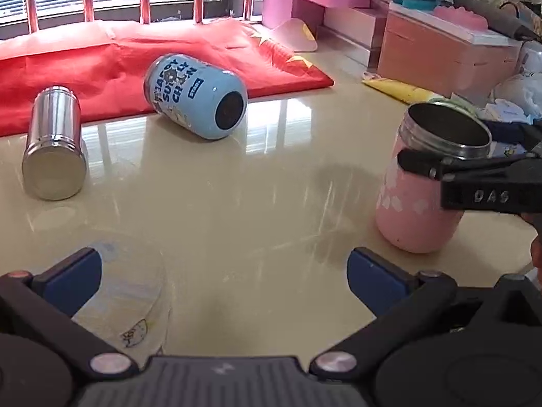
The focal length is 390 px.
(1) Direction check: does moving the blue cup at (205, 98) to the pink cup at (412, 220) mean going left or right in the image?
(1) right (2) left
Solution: 1
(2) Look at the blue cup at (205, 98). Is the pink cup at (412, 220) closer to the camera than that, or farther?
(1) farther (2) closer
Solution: 2
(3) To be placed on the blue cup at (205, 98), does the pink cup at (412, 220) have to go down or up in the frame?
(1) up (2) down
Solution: 1
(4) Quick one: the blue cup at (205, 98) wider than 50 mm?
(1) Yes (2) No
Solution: 1
